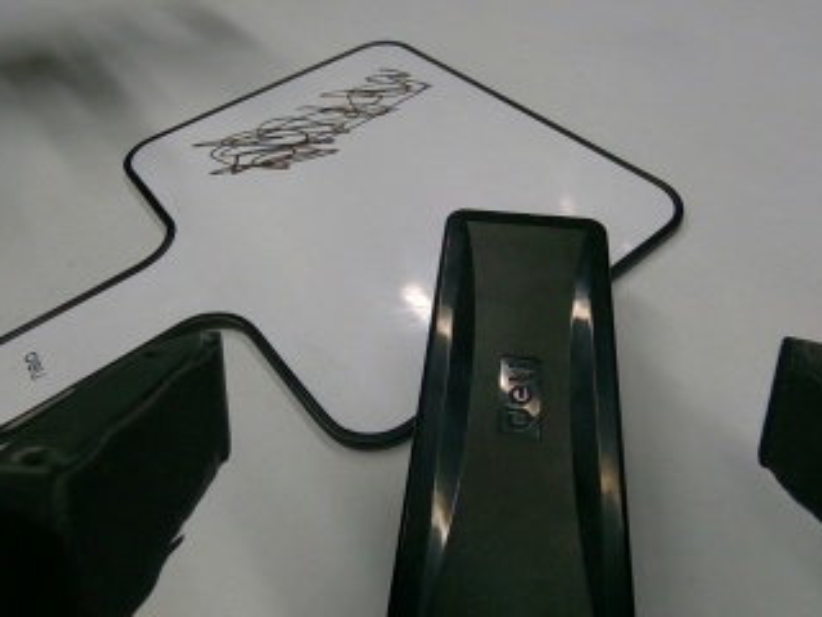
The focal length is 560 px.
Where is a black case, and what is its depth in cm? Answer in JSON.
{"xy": [515, 541], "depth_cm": 11.7}
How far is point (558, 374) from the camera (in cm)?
13.9
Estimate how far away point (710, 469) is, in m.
0.151
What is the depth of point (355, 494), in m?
0.153
